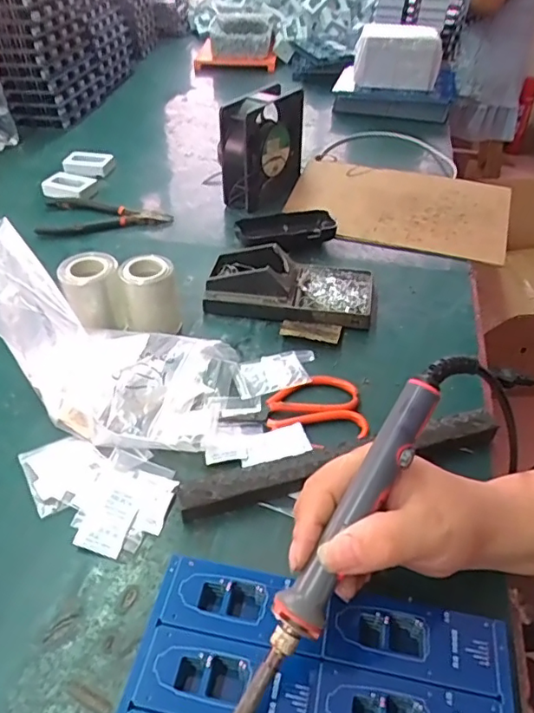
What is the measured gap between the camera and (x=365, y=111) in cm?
95.6

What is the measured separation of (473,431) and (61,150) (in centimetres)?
70.6

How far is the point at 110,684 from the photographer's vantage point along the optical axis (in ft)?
0.994

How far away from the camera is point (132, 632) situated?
0.324 m

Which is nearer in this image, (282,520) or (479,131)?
(282,520)

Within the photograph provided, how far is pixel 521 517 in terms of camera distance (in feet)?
1.005

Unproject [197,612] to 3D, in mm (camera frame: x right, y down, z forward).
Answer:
(-39, 144, 314)

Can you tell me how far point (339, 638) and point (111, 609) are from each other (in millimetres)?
135

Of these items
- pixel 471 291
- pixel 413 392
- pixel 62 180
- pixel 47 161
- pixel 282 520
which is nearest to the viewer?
pixel 413 392

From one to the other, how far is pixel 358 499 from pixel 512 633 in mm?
143

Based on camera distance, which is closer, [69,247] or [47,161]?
[69,247]

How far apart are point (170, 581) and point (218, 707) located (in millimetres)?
72

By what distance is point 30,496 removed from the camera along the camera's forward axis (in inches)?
15.22

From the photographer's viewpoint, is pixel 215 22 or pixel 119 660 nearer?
pixel 119 660

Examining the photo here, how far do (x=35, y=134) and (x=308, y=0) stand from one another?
750 mm

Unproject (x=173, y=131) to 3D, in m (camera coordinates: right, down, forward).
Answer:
(-0.152, -0.367, 0.912)

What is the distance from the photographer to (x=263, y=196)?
0.707 metres

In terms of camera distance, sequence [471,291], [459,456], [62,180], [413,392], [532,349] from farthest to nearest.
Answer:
1. [532,349]
2. [62,180]
3. [471,291]
4. [459,456]
5. [413,392]

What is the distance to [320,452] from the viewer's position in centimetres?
40.0

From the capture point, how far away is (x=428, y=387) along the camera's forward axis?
0.946 ft

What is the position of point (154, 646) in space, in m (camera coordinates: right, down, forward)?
(-0.060, 0.155, 0.300)

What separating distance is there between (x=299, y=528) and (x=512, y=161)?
7.818 ft

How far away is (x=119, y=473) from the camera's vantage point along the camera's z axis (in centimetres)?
38.9
